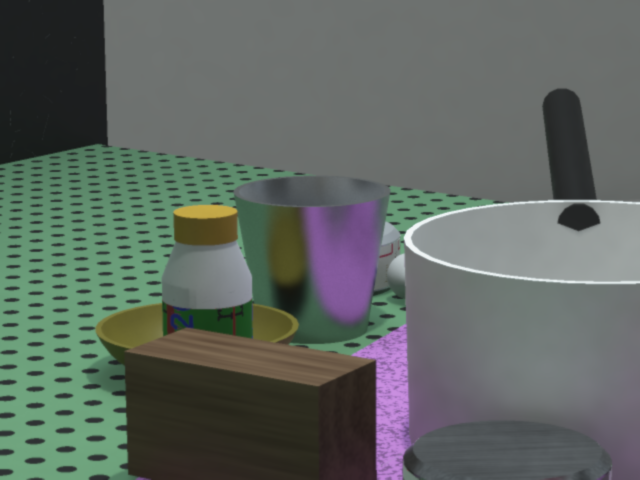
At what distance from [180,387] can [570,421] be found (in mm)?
168

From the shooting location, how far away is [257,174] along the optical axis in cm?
163.4

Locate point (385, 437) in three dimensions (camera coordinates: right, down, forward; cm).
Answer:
(3.1, 9.2, 100.2)

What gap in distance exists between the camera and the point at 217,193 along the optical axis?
61.61 inches

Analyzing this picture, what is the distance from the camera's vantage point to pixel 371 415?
926 millimetres

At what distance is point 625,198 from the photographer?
500.2cm

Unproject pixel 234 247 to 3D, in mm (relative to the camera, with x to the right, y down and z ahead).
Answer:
(-40, 4, 1003)

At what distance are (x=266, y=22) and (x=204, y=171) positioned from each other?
3.02 metres

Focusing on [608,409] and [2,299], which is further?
[2,299]

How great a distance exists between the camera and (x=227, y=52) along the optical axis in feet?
15.17

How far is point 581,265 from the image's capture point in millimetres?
1065

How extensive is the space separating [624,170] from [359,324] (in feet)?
12.72

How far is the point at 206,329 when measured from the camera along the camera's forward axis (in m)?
1.00

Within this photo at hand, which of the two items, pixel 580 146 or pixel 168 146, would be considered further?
pixel 168 146

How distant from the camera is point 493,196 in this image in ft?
16.05

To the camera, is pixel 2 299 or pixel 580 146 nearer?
pixel 580 146

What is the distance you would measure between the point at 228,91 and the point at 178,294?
3.66 metres

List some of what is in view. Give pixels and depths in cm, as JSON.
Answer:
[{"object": "cup", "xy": [314, 250], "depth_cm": 114.6}]
